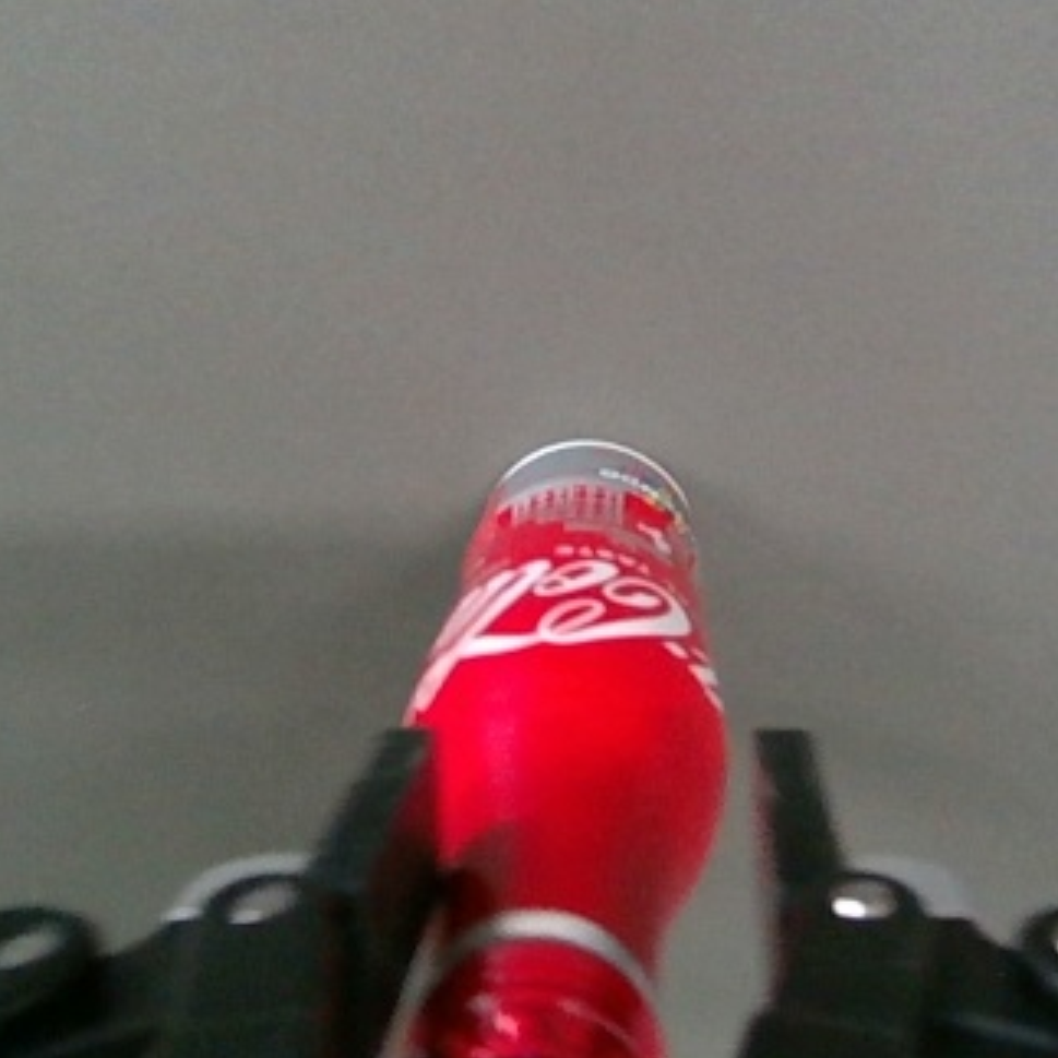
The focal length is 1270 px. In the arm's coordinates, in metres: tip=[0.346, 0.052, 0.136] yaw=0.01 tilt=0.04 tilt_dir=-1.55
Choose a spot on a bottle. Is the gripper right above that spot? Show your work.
Bottle: pixel (574, 673)
Where the gripper would land: (580, 795)
Error right in the image ≈ -0.001 m
Error up in the image ≈ 0.010 m
Image right, in the arm's axes = (cos(yaw), sin(yaw)) = (cos(0.01), sin(0.01)) = (1.000, 0.010)
Image up, in the arm's axes = (-sin(yaw), cos(yaw)) = (-0.010, 1.000)
Move = error right × image right + error up × image up = -0.001 × (1.000, 0.010) + 0.010 × (-0.010, 1.000) = (-0.001, 0.010) m
Target = tip + move = (0.346, 0.052) + (-0.001, 0.010) = (0.345, 0.062) m
Distance to move = √((-0.001)² + 0.010²) = 0.010 m
Lined up (within 0.02 m)? 0.010 < 0.02, so yes
